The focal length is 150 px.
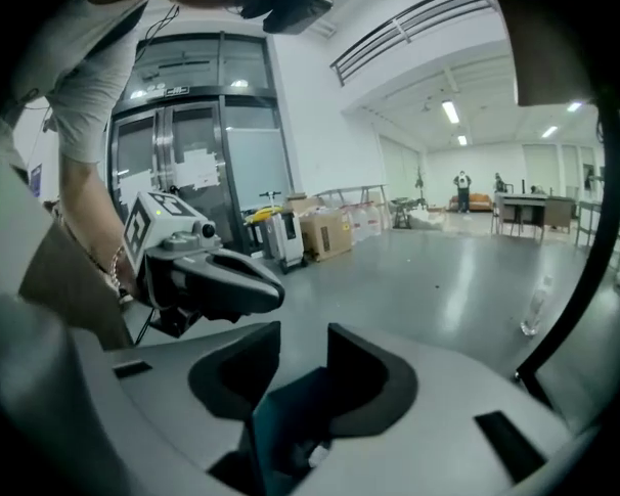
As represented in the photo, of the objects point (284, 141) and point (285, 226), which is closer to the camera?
point (285, 226)

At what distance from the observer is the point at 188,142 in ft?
5.036

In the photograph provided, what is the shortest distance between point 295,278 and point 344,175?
2.279m

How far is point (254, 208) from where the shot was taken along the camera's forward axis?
2230mm

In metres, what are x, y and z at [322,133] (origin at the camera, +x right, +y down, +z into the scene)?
(0.231, -2.014, 2.329)

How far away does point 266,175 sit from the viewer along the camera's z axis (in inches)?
88.66

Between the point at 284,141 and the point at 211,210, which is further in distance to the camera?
the point at 284,141

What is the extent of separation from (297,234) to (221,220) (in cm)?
128.6

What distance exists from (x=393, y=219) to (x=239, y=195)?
11.555ft

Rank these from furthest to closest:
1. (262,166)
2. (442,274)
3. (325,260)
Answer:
(262,166), (325,260), (442,274)

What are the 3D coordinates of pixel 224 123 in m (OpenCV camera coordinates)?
(-1.248, -1.845, 1.710)

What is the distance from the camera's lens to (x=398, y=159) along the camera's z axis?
4030mm

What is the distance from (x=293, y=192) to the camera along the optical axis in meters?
2.471

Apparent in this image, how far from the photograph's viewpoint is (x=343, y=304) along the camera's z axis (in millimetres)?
816

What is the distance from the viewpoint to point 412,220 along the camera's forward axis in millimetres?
3207

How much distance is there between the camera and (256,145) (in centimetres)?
208.9

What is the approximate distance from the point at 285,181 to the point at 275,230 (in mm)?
1443

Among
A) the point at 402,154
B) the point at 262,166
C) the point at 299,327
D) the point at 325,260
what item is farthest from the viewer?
the point at 402,154

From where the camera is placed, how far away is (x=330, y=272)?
1.291 meters

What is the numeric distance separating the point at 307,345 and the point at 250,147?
2.622 metres

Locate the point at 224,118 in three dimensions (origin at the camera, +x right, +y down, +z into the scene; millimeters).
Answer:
(-1259, -1940, 1694)

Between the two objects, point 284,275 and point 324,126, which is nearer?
point 284,275

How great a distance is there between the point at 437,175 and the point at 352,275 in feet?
23.136
